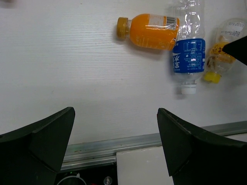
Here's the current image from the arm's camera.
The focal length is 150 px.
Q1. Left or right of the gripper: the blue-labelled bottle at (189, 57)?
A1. right

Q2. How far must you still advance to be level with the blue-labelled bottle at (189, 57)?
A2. 0.168 metres

